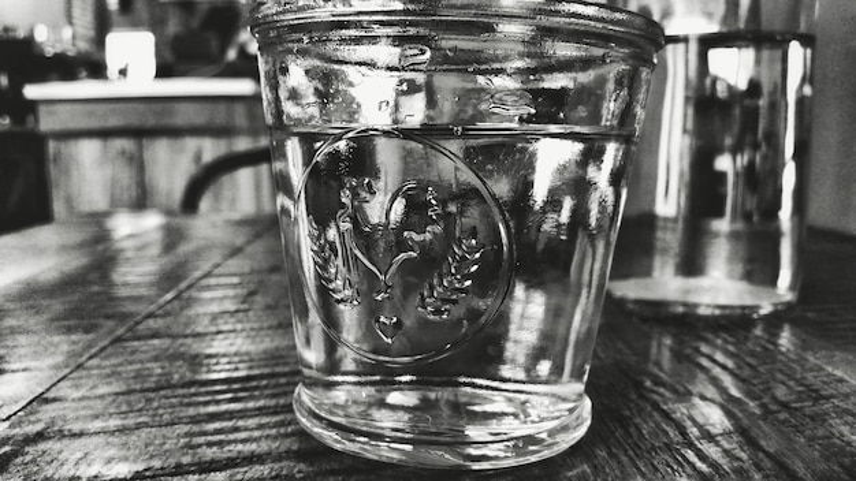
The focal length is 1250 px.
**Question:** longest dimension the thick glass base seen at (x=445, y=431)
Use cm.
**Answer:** 6.2 cm.

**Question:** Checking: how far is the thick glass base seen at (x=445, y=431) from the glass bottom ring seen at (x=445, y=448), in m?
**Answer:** 0.004 m.

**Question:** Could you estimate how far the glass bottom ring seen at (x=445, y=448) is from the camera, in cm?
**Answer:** 27.2 cm.

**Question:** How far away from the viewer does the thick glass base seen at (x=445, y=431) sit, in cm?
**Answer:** 27.3 cm.

